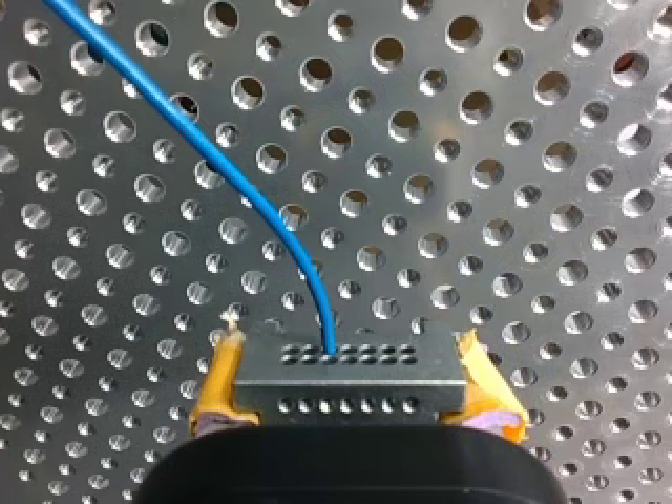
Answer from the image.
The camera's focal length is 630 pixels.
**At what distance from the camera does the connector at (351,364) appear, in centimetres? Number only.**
12.6

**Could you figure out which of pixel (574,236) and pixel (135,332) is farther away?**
pixel (135,332)

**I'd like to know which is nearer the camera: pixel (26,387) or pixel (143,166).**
pixel (143,166)

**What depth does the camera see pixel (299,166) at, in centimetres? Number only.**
19.0

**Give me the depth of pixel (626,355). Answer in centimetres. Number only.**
21.7

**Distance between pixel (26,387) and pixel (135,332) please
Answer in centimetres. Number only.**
5.4

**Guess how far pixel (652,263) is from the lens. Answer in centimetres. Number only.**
19.9

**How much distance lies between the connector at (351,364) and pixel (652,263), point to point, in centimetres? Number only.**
12.2

